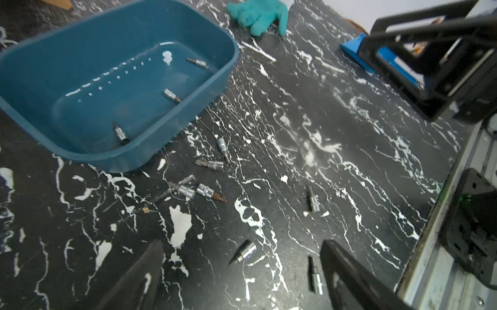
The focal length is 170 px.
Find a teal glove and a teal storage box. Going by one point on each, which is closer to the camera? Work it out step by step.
Teal glove: at (254, 13), depth ≈ 38.0 cm
Teal storage box: at (90, 74), depth ≈ 23.7 cm
Depths: 23.7 < 38.0
Closer: teal storage box
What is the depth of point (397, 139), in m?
0.333
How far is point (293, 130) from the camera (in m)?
0.289
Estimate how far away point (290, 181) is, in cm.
24.8
